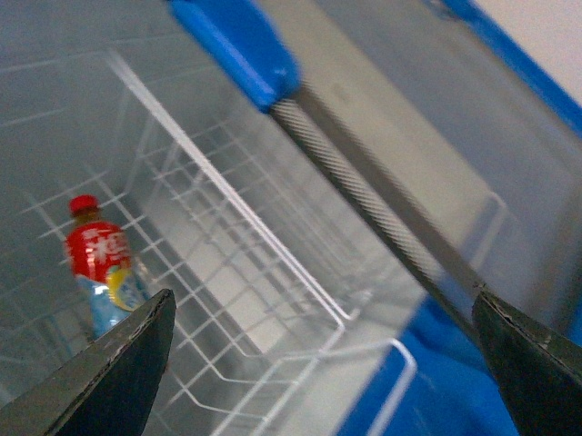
Question: From the camera, how far is the point at (148,408)?
(A) 132 mm (B) 87 mm
Answer: (B)

Question: The point at (97,250) from the drink seen at (100,273), distance?
(A) 3 mm (B) 6 mm (C) 25 mm (D) 12 mm
Answer: (C)

Question: Depth reading at the drink seen at (100,273)?
(A) 571 mm (B) 365 mm
Answer: (B)

Question: closer one? the point at (97,250) / the point at (123,401)
(A) the point at (97,250) (B) the point at (123,401)
Answer: (B)

